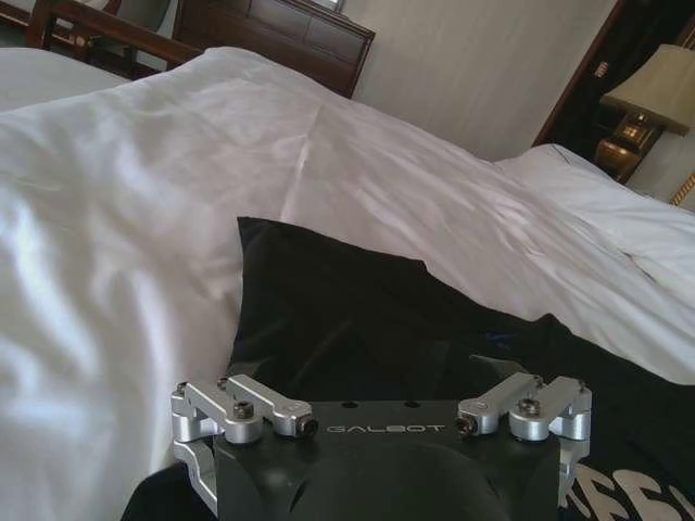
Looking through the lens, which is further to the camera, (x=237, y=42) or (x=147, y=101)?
(x=237, y=42)

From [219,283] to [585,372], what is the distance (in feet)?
1.13

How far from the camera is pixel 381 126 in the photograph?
1087 millimetres

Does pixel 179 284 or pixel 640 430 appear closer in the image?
pixel 179 284

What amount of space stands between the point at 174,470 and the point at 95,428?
0.131 ft

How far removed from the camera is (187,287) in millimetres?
262

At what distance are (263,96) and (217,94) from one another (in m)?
0.12

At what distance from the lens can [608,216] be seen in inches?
40.91

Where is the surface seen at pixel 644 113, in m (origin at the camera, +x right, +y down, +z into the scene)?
(1.433, -0.747, 2.065)

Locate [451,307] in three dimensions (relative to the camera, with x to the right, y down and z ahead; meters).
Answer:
(0.095, 0.038, 0.401)

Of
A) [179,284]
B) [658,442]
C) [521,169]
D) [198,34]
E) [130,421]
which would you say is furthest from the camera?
[198,34]

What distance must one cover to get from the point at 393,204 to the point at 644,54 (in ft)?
11.19

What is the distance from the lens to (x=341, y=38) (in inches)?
103.87

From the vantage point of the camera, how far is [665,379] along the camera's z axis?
1.511 ft

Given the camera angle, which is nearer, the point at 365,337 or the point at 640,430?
the point at 365,337

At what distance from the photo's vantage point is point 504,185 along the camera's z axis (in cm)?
106.7

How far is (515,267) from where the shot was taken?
56.4 centimetres

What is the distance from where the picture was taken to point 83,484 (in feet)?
0.52

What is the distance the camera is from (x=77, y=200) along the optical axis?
12.46 inches

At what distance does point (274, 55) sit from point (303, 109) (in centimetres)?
208.8

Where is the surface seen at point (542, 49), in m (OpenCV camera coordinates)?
(1.423, -1.608, 3.137)

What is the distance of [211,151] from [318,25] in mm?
2498

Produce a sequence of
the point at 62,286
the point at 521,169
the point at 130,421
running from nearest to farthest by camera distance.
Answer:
the point at 130,421
the point at 62,286
the point at 521,169
